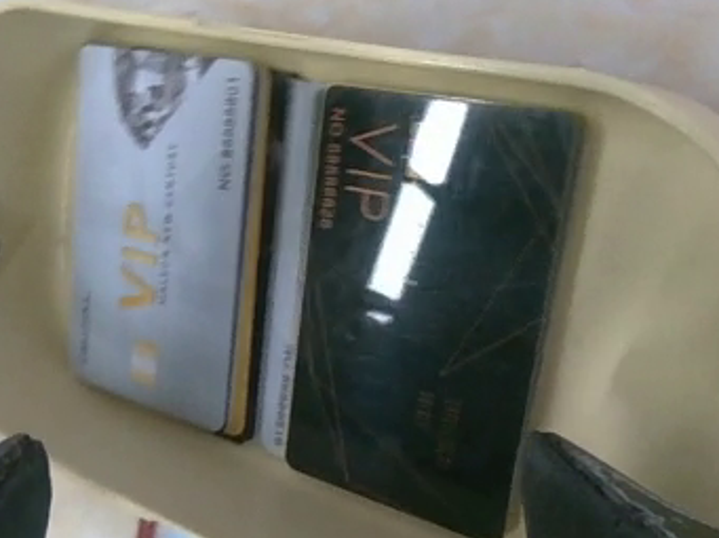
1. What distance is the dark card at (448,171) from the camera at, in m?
0.172
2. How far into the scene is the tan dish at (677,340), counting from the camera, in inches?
6.4
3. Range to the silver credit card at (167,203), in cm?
21.2
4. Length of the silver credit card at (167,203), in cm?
8.4
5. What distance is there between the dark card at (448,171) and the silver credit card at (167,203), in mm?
71
